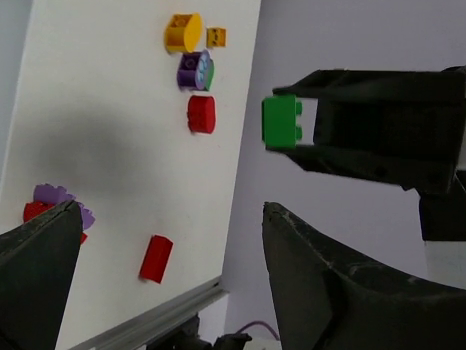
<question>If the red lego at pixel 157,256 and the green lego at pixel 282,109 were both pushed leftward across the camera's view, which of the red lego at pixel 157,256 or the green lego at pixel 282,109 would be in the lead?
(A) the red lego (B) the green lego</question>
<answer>A</answer>
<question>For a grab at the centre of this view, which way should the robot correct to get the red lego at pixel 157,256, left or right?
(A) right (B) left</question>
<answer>B</answer>
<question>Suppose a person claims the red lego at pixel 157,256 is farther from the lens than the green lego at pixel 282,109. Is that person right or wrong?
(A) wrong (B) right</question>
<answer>B</answer>
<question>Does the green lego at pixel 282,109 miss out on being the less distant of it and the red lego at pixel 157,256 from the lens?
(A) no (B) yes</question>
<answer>A</answer>
